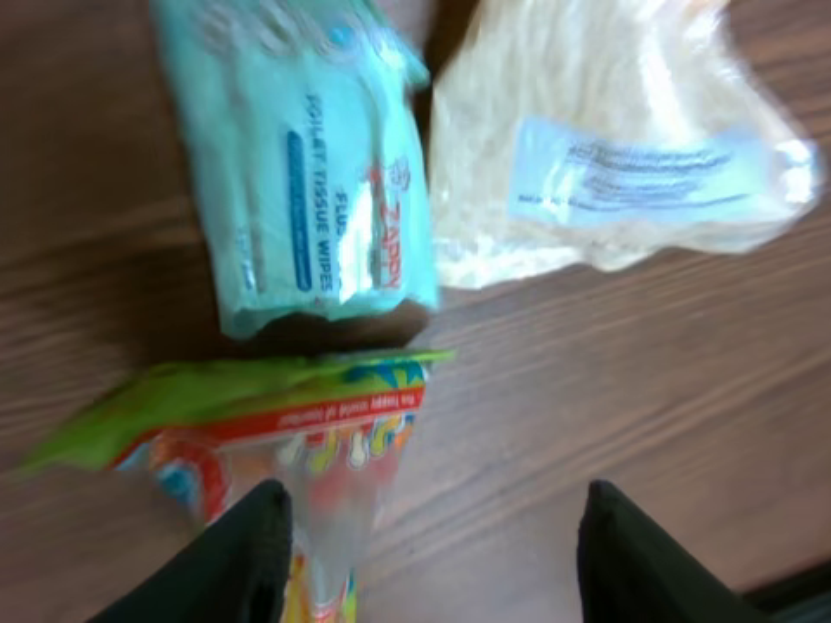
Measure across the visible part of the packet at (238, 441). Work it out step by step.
Real span ≈ 9.7 cm
Endpoints: (109, 394), (384, 494)
Span in pixels = √((384 − 109)² + (494 − 394)²) = 293 px
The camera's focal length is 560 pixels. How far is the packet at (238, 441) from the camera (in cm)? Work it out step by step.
Depth = focal length × real span ÷ span in pixels = 560 × 9.7 ÷ 293 = 18.5 cm
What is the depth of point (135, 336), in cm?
20.3
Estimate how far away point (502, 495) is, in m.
0.287
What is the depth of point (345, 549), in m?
0.197
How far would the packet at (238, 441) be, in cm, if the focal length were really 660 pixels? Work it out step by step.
Depth = focal length × real span ÷ span in pixels = 660 × 9.7 ÷ 293 = 21.8 cm
